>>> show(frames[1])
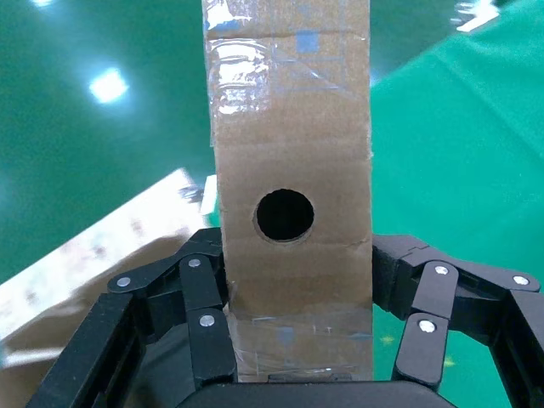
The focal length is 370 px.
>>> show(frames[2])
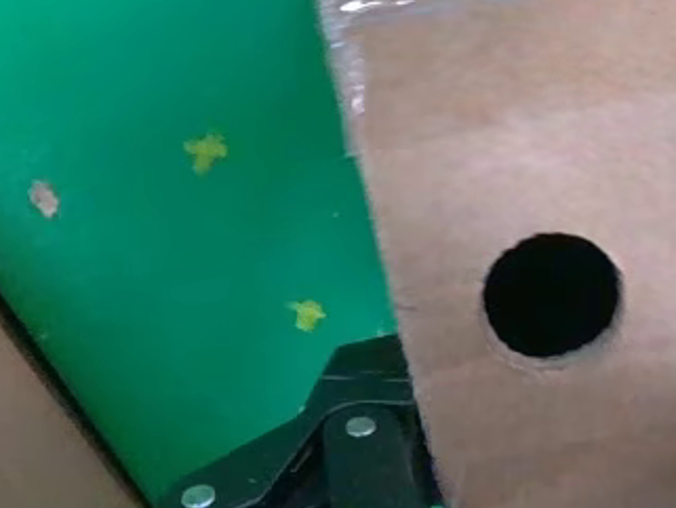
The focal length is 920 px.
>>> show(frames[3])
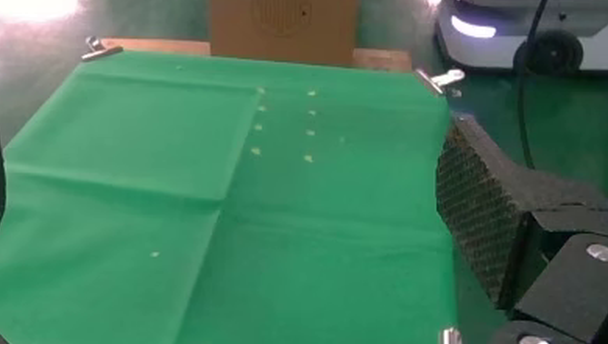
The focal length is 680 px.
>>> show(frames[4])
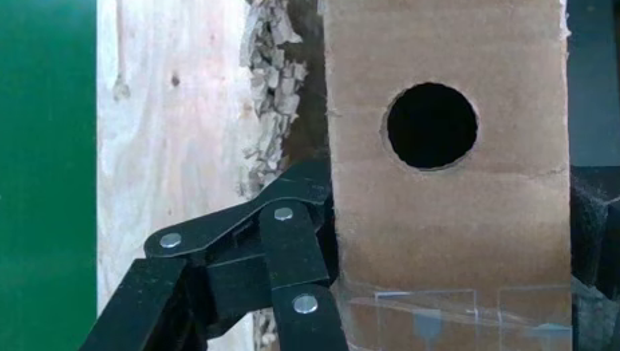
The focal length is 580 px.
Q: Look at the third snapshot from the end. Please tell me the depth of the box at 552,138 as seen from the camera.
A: about 0.117 metres
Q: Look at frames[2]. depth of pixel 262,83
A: about 0.282 metres
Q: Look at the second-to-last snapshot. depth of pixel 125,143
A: about 0.912 metres
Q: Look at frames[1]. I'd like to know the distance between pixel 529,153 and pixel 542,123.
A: about 0.065 metres
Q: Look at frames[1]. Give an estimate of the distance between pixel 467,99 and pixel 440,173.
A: about 0.157 metres
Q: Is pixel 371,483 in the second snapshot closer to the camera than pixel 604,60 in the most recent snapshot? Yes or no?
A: yes
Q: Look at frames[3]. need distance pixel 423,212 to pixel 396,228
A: about 0.050 metres
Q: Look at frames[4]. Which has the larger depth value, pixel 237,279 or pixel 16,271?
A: pixel 16,271
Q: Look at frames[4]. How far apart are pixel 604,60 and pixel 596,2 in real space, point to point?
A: about 0.052 metres
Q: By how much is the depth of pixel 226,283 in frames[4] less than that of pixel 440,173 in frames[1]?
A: 0.517 metres
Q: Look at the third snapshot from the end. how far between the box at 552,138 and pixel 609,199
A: about 0.011 metres
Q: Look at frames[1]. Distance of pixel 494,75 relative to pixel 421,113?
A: about 0.155 metres
